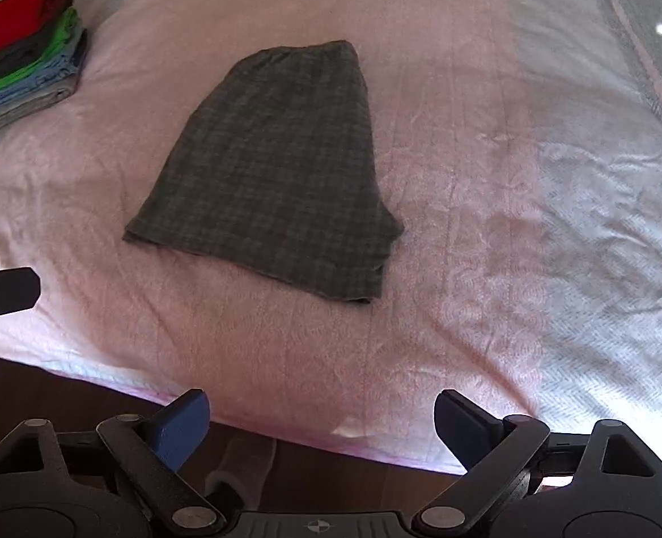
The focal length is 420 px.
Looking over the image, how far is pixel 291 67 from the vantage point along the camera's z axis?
527mm

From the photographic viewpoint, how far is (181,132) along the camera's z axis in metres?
0.508

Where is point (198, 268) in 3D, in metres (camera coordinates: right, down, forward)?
(-0.133, -0.001, 0.404)

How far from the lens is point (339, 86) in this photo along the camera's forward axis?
19.57 inches

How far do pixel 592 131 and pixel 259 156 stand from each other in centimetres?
41.3

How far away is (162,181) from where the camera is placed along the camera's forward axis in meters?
0.461

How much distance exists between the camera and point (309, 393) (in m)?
0.349

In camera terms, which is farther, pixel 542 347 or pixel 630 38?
pixel 630 38

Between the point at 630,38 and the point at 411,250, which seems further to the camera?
the point at 630,38

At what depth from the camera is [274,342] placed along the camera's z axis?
1.200ft

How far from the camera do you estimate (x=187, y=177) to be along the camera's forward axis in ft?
1.511

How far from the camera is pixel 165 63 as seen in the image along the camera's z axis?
59.9 centimetres

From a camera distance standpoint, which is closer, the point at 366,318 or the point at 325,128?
the point at 366,318

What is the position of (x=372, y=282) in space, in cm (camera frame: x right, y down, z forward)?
(3.8, 1.2, 37.7)

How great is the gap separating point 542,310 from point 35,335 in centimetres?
55.0

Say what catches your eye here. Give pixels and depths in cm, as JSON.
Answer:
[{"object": "pink bedspread", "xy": [461, 185], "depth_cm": 41.8}]

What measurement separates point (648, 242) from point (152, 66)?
0.754m

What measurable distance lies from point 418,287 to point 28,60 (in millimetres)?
754
